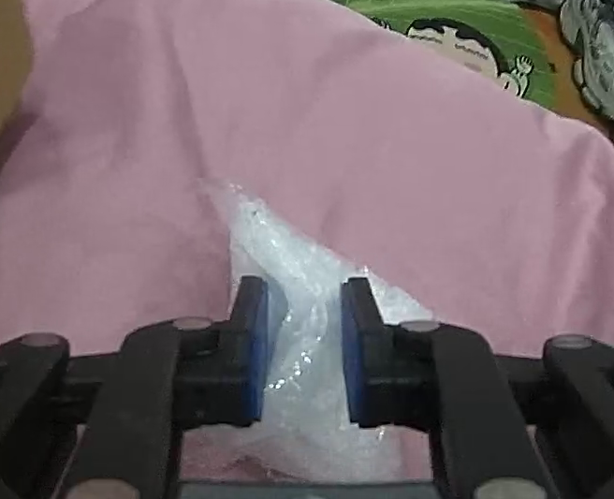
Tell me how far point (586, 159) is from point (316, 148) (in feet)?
0.379

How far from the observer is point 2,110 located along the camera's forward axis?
7.39 inches

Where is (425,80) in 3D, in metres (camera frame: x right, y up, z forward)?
(0.047, 0.066, 0.265)

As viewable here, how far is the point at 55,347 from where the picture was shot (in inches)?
3.77

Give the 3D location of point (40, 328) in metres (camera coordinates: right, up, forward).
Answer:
(-0.074, -0.024, 0.185)

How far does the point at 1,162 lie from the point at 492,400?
0.569ft

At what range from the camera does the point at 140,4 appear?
238 mm

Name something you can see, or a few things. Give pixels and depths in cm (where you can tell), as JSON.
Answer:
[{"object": "clear crinkled plastic bag", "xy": [306, 300]}, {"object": "pink bedsheet", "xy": [410, 141], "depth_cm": 25.1}]

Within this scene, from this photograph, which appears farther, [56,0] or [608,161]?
[608,161]

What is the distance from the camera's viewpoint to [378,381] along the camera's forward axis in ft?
0.338

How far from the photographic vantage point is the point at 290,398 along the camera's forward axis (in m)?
0.147

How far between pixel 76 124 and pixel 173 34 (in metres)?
0.051

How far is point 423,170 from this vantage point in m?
0.247

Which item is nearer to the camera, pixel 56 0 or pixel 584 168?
pixel 56 0

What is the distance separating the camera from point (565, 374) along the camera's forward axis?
9.0cm

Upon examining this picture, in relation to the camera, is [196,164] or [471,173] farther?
[471,173]

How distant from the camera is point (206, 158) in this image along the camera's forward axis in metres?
0.224

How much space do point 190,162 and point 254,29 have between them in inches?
2.50
